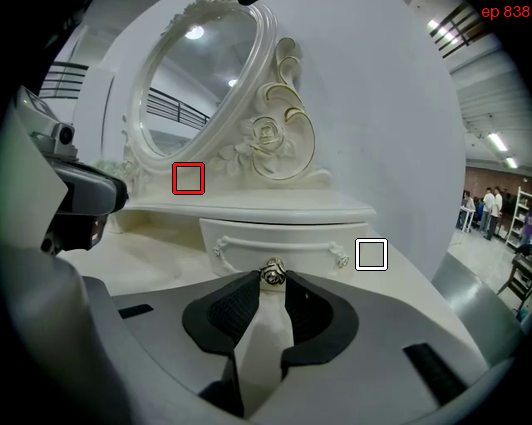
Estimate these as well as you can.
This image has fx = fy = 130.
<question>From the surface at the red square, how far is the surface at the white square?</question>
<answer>15.2 inches</answer>
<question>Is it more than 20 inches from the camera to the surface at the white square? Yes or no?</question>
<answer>no</answer>
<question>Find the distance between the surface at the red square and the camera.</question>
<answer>9.9 inches</answer>
